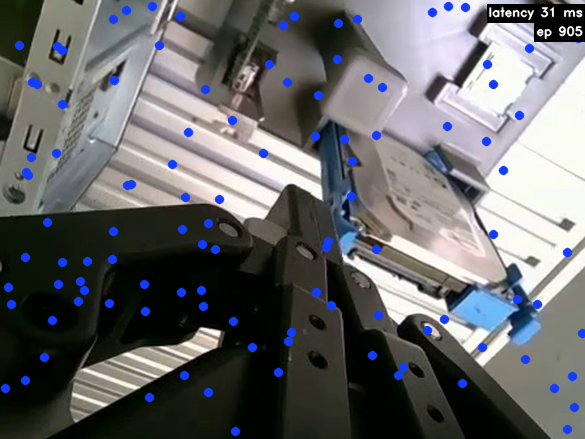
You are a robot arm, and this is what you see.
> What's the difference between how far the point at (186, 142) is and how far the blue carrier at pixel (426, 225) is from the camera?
approximately 0.106 m
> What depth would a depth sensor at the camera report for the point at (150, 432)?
approximately 0.063 m
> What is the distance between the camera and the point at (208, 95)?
approximately 0.356 m
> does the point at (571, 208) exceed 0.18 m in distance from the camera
yes
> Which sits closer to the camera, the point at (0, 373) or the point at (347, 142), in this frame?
the point at (0, 373)
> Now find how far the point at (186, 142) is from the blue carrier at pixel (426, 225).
approximately 0.190 m
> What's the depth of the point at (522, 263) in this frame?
approximately 0.430 m
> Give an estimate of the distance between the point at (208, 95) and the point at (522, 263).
approximately 0.286 m
